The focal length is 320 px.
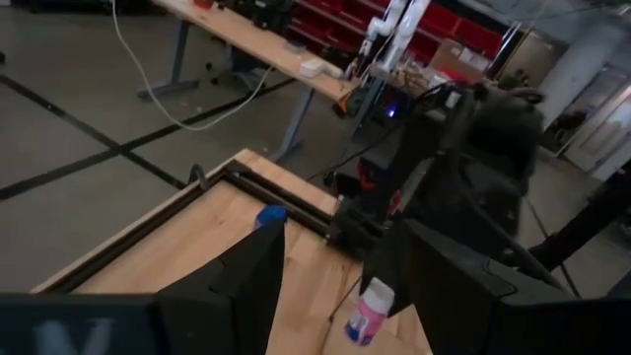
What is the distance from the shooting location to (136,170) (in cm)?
200.3

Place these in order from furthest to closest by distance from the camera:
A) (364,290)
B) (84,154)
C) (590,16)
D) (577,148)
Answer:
(577,148) → (590,16) → (84,154) → (364,290)

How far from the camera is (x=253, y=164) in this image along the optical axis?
94.8cm

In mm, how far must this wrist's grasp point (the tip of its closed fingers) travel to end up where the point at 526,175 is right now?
253

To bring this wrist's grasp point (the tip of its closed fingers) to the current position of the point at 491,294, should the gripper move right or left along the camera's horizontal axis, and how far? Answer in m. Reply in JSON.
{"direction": "right", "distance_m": 0.023}

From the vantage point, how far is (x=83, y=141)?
2011 mm

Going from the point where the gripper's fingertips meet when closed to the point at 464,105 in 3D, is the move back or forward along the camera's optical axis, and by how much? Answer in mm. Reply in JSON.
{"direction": "forward", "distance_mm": 186}

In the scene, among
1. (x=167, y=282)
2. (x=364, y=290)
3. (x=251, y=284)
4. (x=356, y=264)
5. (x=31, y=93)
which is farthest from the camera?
(x=31, y=93)

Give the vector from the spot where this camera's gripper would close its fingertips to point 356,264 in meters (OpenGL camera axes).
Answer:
(0.085, -0.187, -0.675)

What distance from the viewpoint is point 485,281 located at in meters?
0.065

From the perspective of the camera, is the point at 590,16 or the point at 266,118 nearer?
the point at 266,118

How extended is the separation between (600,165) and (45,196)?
6701mm

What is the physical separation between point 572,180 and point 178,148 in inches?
233.08

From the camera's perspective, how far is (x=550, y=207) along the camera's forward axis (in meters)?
4.258

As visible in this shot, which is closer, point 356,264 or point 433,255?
point 433,255

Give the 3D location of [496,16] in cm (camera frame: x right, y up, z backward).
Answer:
(242.9, 223.4, -429.4)

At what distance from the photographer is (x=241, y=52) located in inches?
137.09

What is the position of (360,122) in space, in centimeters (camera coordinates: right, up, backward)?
(39.3, 53.4, -294.5)

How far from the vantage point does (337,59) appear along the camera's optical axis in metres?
2.571

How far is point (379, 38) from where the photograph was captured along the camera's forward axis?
2.307 meters

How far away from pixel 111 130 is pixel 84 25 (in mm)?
2017

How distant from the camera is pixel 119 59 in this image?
10.010 feet

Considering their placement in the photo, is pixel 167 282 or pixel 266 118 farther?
pixel 266 118

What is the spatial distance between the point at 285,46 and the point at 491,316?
9.373 ft

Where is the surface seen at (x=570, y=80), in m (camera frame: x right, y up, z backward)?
(3.688, 1.465, -4.609)

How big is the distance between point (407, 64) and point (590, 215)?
2294 millimetres

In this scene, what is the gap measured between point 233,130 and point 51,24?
211.9 centimetres
